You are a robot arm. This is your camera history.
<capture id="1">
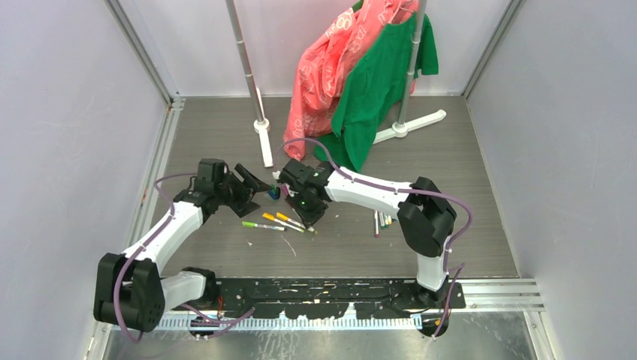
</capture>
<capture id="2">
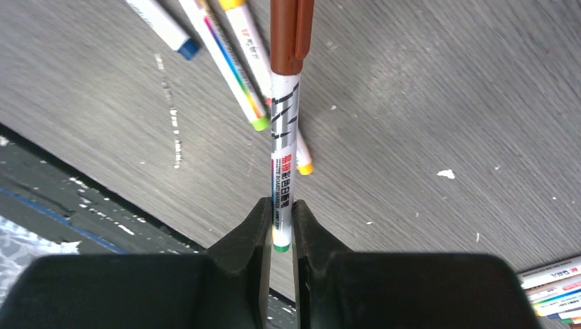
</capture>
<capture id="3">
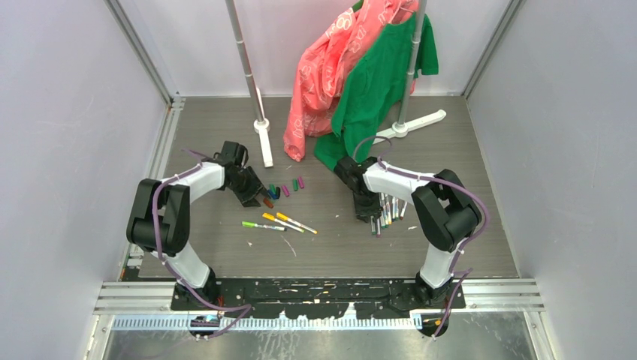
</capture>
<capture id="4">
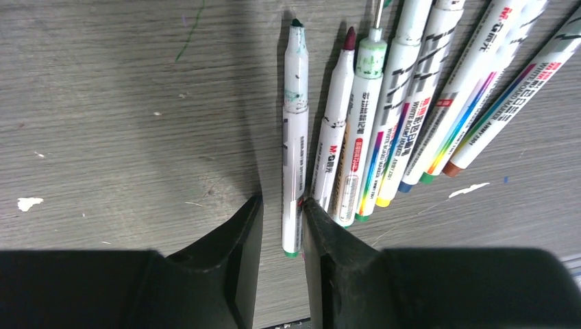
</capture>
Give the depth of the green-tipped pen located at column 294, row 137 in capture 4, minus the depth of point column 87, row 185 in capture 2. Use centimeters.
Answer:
-12.0cm.
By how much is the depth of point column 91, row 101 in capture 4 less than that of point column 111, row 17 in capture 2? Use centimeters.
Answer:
5.6cm.
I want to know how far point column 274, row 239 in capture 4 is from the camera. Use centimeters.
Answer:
About 17.7cm.
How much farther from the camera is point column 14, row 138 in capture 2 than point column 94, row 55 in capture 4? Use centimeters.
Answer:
12.8cm.
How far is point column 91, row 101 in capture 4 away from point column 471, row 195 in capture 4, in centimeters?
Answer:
About 21.8cm.
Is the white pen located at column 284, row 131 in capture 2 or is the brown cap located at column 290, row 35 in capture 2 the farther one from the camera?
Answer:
The white pen.
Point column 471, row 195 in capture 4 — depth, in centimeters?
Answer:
About 19.8cm.
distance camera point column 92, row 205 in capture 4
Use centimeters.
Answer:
About 12.7cm.
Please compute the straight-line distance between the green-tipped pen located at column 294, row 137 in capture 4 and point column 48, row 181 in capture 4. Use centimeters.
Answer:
About 9.8cm.
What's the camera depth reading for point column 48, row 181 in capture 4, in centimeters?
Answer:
About 11.5cm.
